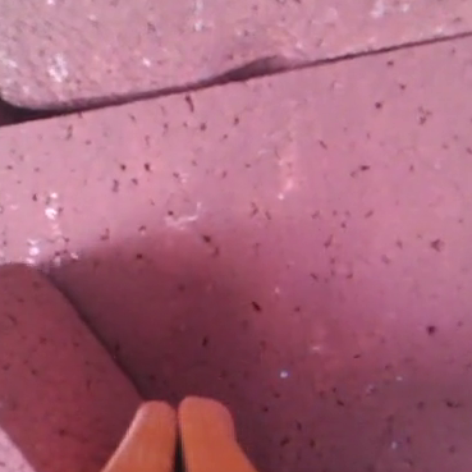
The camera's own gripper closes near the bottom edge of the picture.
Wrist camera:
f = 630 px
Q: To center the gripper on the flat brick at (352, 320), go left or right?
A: right
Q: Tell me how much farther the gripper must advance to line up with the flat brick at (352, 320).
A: 2.7 cm
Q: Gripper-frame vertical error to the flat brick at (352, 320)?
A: up by 1.4 cm
